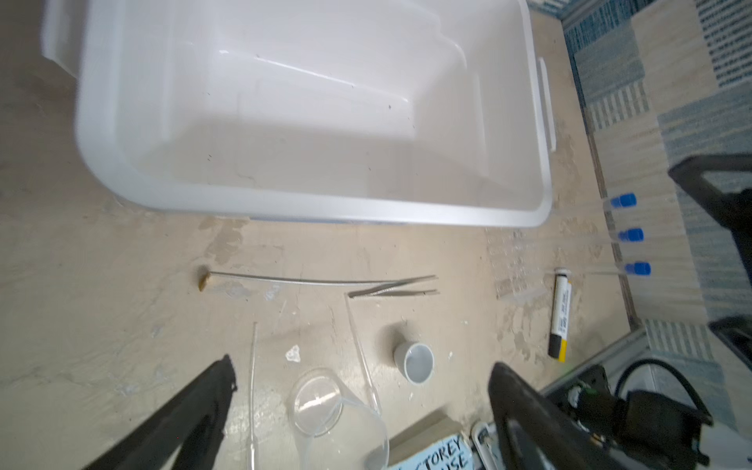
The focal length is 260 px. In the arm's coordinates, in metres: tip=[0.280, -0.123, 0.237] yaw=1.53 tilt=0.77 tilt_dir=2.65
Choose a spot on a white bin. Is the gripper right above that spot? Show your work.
White bin: pixel (286, 110)
Where the gripper would land: (279, 317)
Error right in the picture ≈ -0.007 m (measured in the arm's xy plane; from this camera angle, the point appears right of the landing spot)
Error up in the picture ≈ 0.230 m
Picture right, in the arm's axes = (cos(yaw), sin(yaw)) = (cos(1.53), sin(1.53)) = (0.041, 0.999)
Picture up, in the arm's axes = (-sin(yaw), cos(yaw)) = (-0.999, 0.041)
Move = error right × picture right + error up × picture up = -0.007 × (0.041, 0.999) + 0.230 × (-0.999, 0.041) = (-0.230, 0.002) m
New position = tip + move = (0.280, -0.123) + (-0.230, 0.002) = (0.050, -0.121) m
Length of the move = √((-0.230)² + 0.002²) = 0.230 m
Lined up (within 0.02 m)? 0.230 ≥ 0.02, so no
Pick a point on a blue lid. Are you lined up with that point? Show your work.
Blue lid: pixel (628, 203)
Where the gripper would land: (279, 317)
Error right in the picture ≈ 0.382 m
Error up in the picture ≈ 0.122 m
Picture right, in the arm's axes = (cos(yaw), sin(yaw)) = (cos(1.53), sin(1.53)) = (0.041, 0.999)
Picture up, in the arm's axes = (-sin(yaw), cos(yaw)) = (-0.999, 0.041)
Move = error right × picture right + error up × picture up = 0.382 × (0.041, 0.999) + 0.122 × (-0.999, 0.041) = (-0.106, 0.387) m
New position = tip + move = (0.280, -0.123) + (-0.106, 0.387) = (0.174, 0.264) m
Length of the move = √((-0.106)² + 0.387²) = 0.401 m
Lined up (within 0.02 m)? 0.401 ≥ 0.02, so no
